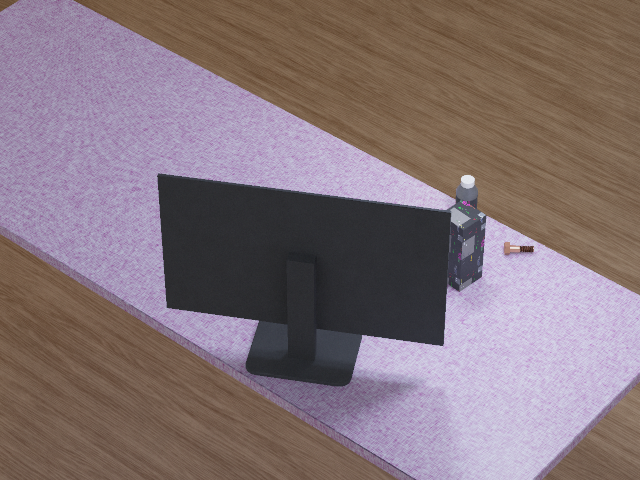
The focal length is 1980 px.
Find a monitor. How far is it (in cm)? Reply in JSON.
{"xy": [305, 271], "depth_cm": 389.8}
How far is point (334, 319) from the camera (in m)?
4.007
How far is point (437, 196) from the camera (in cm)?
446.3
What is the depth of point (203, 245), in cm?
394.3
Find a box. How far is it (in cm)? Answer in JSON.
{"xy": [466, 245], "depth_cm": 415.0}
